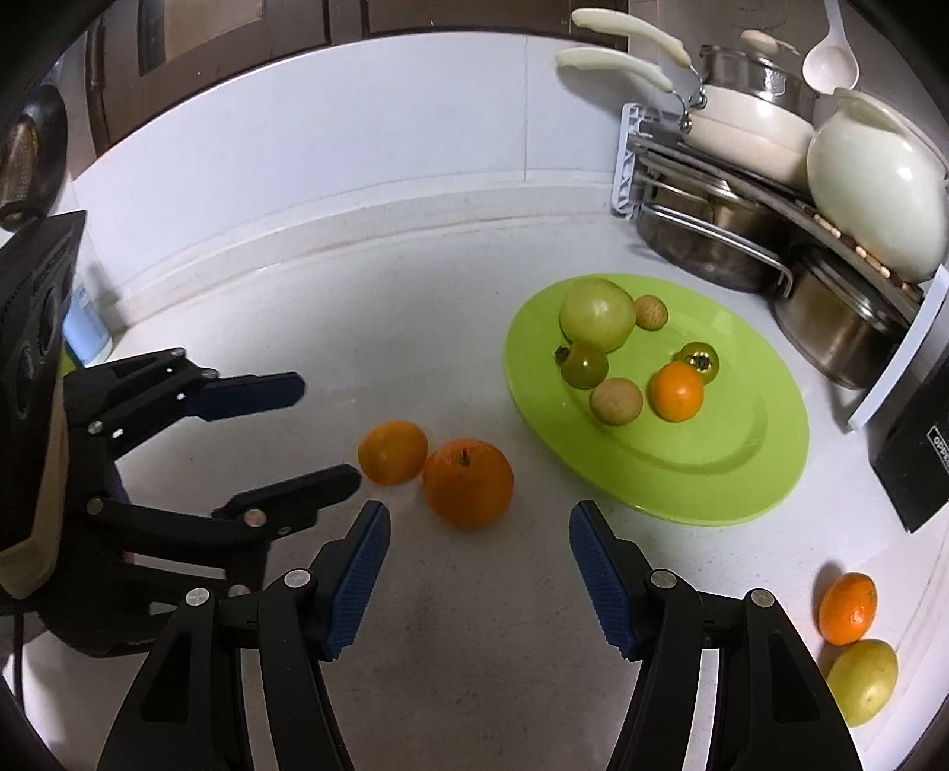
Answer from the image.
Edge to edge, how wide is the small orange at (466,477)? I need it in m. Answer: 0.039 m
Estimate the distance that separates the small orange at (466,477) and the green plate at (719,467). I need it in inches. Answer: 5.6 in
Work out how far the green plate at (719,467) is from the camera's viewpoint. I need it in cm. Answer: 17.2 cm
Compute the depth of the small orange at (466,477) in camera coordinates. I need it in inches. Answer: 5.8 in
